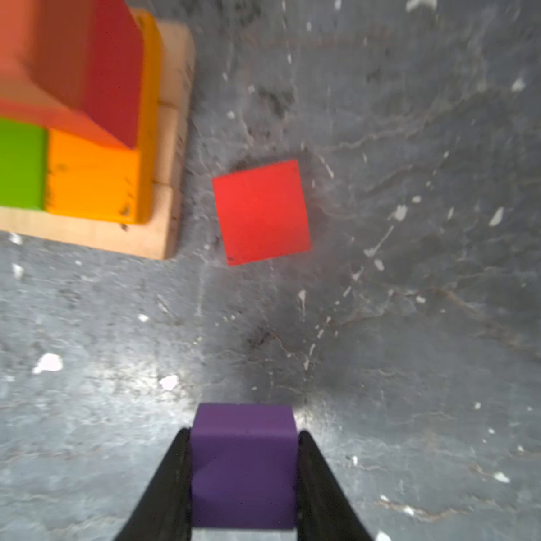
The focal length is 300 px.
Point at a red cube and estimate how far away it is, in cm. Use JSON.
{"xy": [260, 213], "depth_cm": 10.5}
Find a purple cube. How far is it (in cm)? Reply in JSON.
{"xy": [244, 464], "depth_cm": 8.2}
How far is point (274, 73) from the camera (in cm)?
11.5
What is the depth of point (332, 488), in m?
0.069
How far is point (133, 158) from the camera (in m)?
0.092
